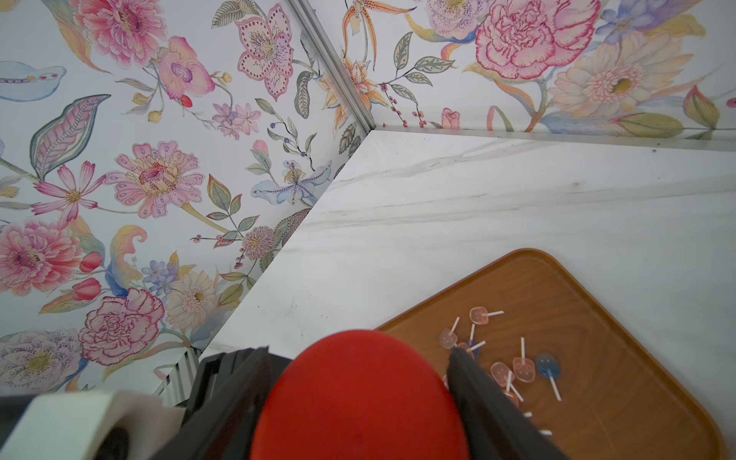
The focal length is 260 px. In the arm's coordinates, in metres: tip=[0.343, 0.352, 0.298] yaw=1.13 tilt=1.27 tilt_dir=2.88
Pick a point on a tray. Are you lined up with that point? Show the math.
Tray: at (597, 315)
Spot straight below the gripper: (361, 367)
Error right in the image ≈ 0.141 m
Error up in the image ≈ 0.095 m
Image right, in the arm's axes = (cos(yaw), sin(yaw)) = (cos(1.13), sin(1.13)) = (0.427, 0.904)
Image up, in the arm's axes = (-sin(yaw), cos(yaw)) = (-0.904, 0.427)
Move = error right · image right + error up · image up = 0.141 · (0.427, 0.904) + 0.095 · (-0.904, 0.427) = (-0.026, 0.168) m
Goal = tip + move = (0.343, 0.352) + (-0.026, 0.168) = (0.317, 0.520) m
Length of the move = √((-0.026)² + 0.168²) = 0.170 m
Lined up (within 0.02 m)? 0.170 ≥ 0.02, so no
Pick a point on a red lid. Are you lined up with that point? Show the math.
Red lid: at (358, 401)
Spot straight below the gripper: (361, 367)
Error right in the image ≈ 0.004 m
Error up in the image ≈ -0.013 m
Image right, in the arm's axes = (cos(yaw), sin(yaw)) = (cos(1.13), sin(1.13)) = (0.427, 0.904)
Image up, in the arm's axes = (-sin(yaw), cos(yaw)) = (-0.904, 0.427)
Move = error right · image right + error up · image up = 0.004 · (0.427, 0.904) + (-0.013) · (-0.904, 0.427) = (0.013, -0.002) m
Goal = tip + move = (0.343, 0.352) + (0.013, -0.002) = (0.356, 0.350) m
Length of the move = √(0.013² + (-0.002)²) = 0.013 m
Lined up (within 0.02 m)? 0.013 < 0.02, so yes
